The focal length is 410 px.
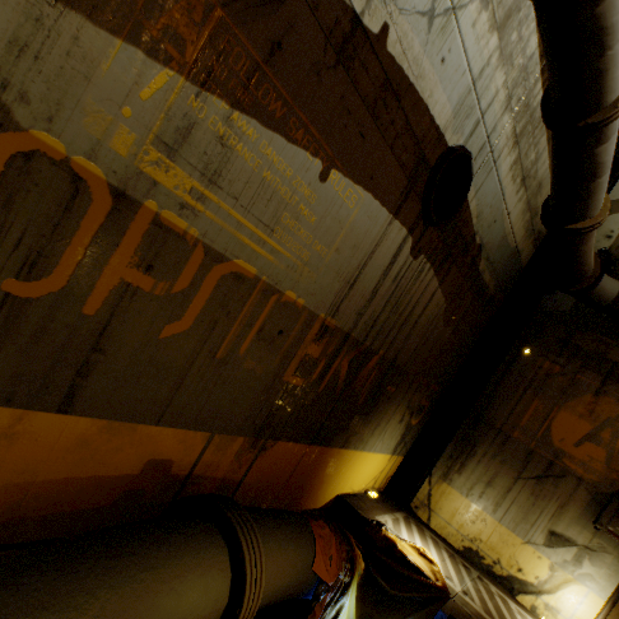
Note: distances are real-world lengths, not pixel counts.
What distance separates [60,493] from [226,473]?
60.9 inches

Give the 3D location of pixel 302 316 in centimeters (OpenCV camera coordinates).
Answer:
(-7, 8, 377)

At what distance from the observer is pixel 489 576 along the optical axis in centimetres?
633

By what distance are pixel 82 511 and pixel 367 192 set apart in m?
3.45

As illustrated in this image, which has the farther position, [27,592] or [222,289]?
[222,289]

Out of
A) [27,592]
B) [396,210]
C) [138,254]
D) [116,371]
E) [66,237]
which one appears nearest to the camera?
[27,592]

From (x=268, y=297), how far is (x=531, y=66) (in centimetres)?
403

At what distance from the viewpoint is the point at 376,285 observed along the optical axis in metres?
4.42

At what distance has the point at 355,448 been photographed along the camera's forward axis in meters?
5.83

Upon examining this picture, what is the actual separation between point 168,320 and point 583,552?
689cm

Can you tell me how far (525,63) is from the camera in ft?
15.2

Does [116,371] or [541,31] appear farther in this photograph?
[541,31]

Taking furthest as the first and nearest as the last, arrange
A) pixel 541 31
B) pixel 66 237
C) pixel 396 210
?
pixel 396 210
pixel 541 31
pixel 66 237

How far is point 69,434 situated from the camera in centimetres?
260

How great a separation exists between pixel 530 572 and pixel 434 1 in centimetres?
743

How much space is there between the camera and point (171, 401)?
3.09 metres

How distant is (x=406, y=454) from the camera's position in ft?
24.5

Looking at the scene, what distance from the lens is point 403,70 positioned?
11.2 ft

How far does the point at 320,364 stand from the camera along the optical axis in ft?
14.1

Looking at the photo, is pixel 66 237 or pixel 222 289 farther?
pixel 222 289

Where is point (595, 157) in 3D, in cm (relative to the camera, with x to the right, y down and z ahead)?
(260, -137, 389)

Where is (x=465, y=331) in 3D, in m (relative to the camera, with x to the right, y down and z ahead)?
(2.62, 0.40, 6.89)

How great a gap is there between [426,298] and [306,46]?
11.2ft
